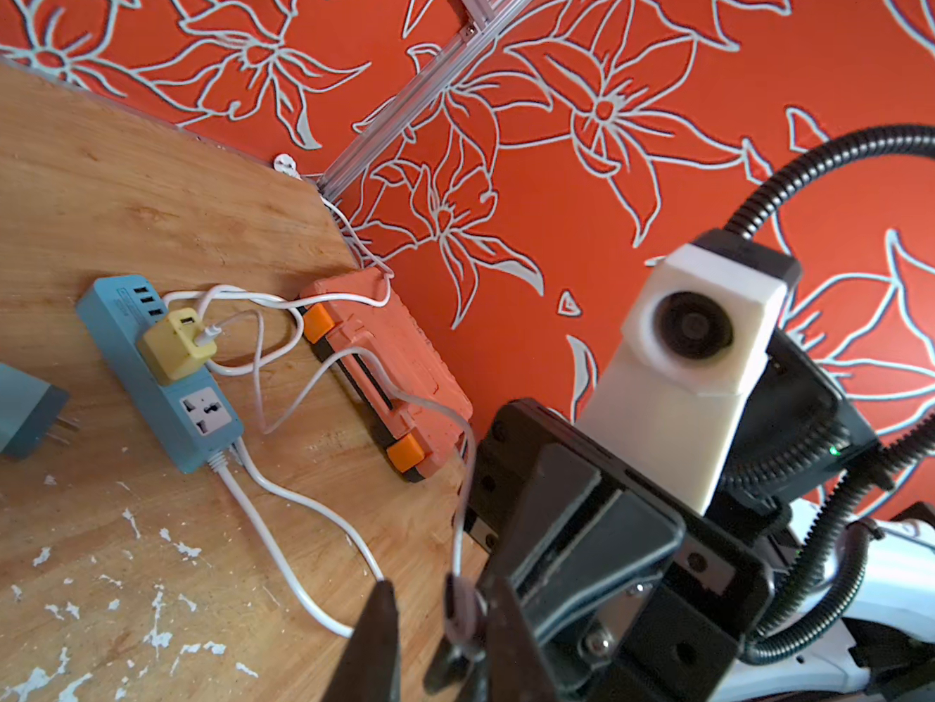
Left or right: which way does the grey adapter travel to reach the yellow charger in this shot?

right

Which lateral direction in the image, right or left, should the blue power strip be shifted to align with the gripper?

right

